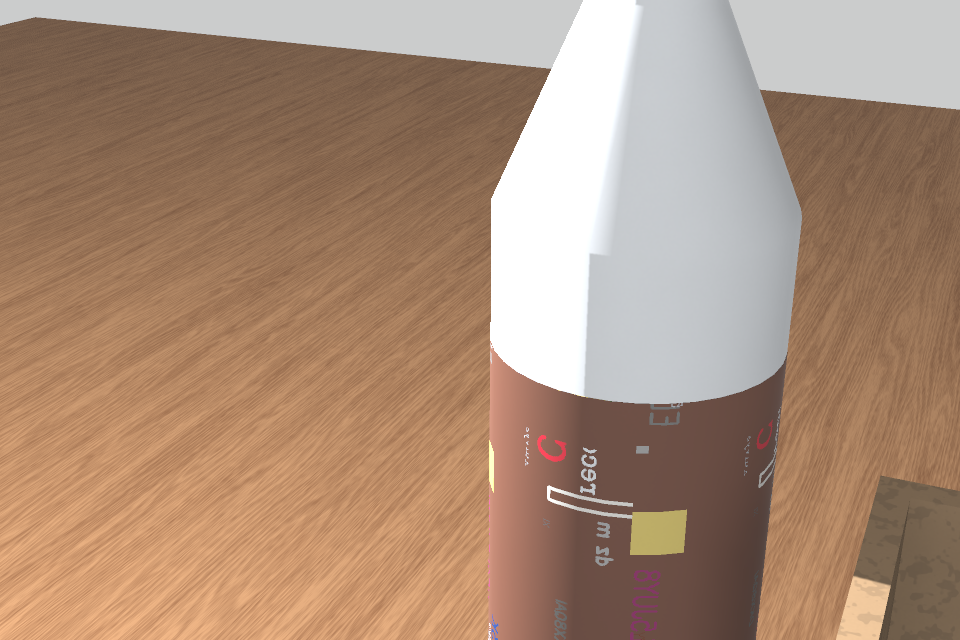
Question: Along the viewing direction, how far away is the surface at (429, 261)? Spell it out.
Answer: Three hundred nine centimetres

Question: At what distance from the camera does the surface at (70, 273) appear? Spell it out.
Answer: Three hundred one centimetres

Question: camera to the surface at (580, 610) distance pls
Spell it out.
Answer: Thirty-two centimetres

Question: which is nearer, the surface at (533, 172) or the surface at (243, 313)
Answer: The surface at (533, 172)

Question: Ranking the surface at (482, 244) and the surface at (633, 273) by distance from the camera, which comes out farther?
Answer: The surface at (482, 244)

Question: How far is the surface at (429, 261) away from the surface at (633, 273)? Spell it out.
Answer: Two hundred eighty-one centimetres

